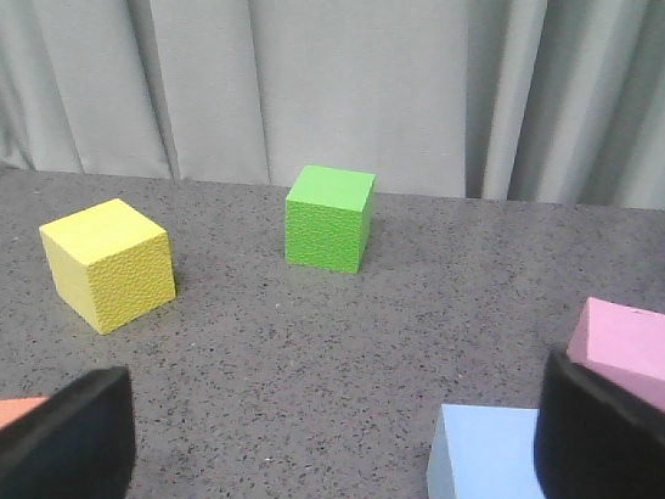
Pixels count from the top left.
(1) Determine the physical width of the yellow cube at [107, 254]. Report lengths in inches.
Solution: About 3.4 in.
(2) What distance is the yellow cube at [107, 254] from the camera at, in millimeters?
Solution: About 387 mm.
